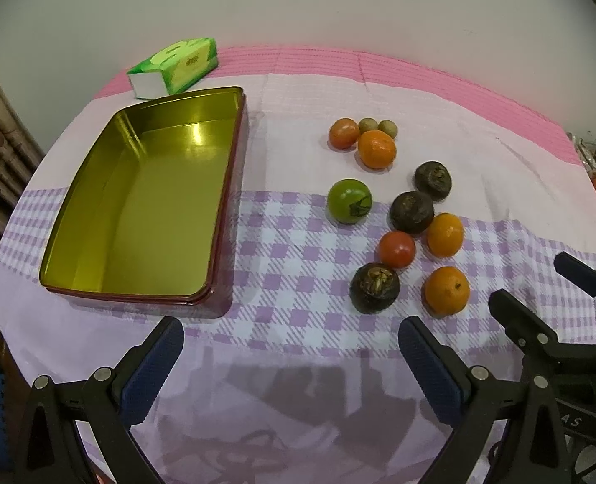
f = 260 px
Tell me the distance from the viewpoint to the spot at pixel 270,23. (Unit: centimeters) 37.6 centimeters
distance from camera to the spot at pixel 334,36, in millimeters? 392 millimeters
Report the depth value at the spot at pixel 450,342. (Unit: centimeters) 17.4 centimeters
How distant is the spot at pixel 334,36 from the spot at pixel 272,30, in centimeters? 12.7 centimeters
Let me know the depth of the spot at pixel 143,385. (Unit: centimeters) 6.5 centimeters
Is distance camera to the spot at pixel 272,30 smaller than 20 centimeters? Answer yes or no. no
